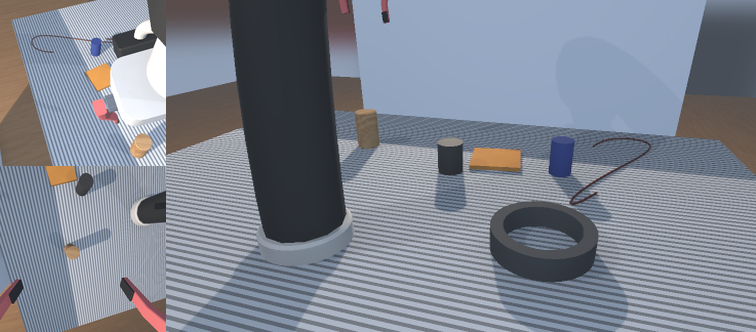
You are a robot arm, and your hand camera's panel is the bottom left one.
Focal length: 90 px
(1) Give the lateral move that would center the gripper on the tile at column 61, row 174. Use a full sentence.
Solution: To line the gripper up with the tile at column 61, row 174, it needs to move 2.6 cm to the left.
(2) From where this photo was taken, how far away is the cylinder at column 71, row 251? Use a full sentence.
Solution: The camera sees the cylinder at column 71, row 251 at a depth of 23.0 cm.
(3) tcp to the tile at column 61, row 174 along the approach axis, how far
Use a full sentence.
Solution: Counting only the direction the gripper points, the tile at column 61, row 174 is ahead of the jaw tips by 23.3 cm.
